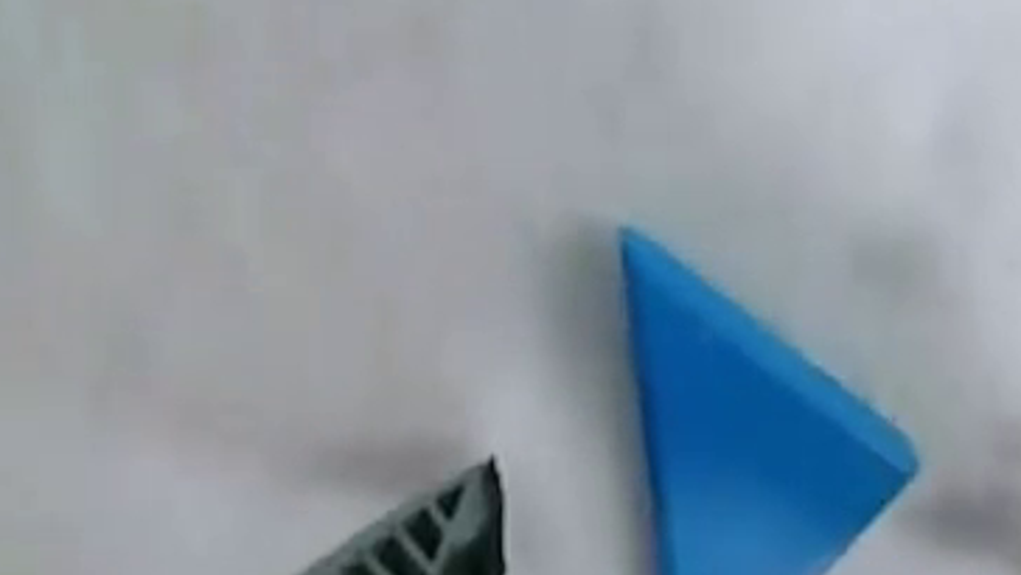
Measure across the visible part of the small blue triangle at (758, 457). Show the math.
Physical size ~ 2.3 cm
Endpoints: (645, 471), (907, 439)
Size in pixels = sqrt((907 - 645)**2 + (471 - 439)**2) = 264 px
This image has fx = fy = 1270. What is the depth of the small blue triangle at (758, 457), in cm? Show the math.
Depth = focal length * physical size / size in pixels = 1270 * 2.3 / 264 = 11.1 cm
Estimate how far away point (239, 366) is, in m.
0.11
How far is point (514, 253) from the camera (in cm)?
11.0
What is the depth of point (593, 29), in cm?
10.4
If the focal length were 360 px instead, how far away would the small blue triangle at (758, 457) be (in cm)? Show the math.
Depth = focal length * physical size / size in pixels = 360 * 2.3 / 264 = 3.1 cm
